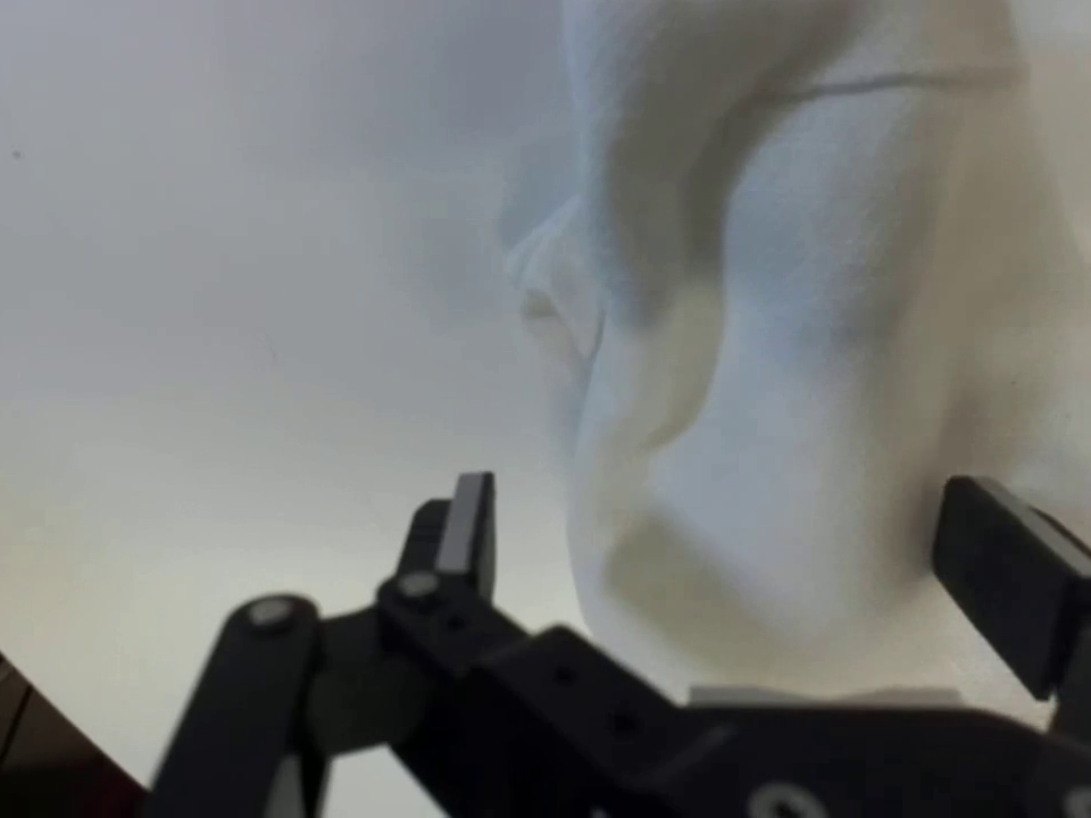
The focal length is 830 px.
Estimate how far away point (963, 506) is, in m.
0.154
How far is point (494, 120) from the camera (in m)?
0.179
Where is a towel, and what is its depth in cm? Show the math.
Pixel: (811, 314)
Opposite edges: (567, 465), (1073, 240)
Apparent span = √((1073 − 567)² + (465 − 240)²) = 554 px
Actual span ≈ 11.5 cm
Distance from the camera = focal length × actual span ÷ apparent span = 830 × 11.5 ÷ 554 = 17.2 cm
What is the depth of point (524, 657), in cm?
9.3
